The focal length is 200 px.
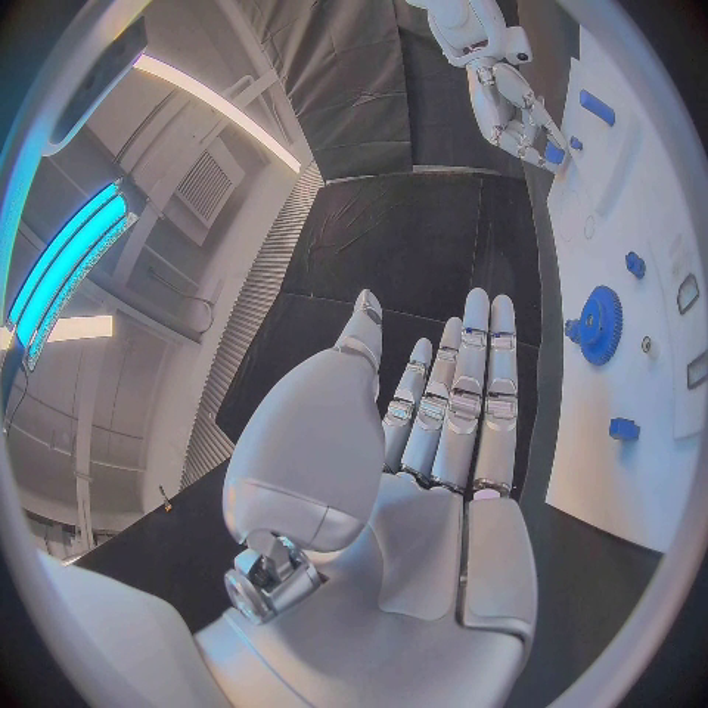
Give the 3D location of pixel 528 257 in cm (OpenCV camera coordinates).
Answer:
(68.0, -31.2, 58.4)

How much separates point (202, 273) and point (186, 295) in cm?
23.4

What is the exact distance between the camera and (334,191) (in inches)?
45.84

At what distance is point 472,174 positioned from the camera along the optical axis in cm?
80.5

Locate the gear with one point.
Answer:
(596, 325)

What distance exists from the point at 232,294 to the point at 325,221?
87.1cm

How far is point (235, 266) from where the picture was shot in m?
1.440

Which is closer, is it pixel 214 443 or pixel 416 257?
pixel 416 257

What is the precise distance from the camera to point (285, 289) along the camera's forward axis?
41.98 inches

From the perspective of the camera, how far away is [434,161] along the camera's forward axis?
90.9 centimetres

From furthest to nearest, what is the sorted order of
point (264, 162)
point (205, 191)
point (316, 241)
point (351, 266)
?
1. point (264, 162)
2. point (205, 191)
3. point (316, 241)
4. point (351, 266)

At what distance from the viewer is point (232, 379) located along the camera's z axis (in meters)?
1.030

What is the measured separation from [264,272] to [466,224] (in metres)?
1.247

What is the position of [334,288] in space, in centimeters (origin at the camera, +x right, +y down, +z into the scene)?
(-10.7, -25.7, 92.3)

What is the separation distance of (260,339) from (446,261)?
3.188 feet

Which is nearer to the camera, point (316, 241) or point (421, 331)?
point (421, 331)

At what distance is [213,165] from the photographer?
49.26 inches

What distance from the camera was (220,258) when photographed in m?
1.512
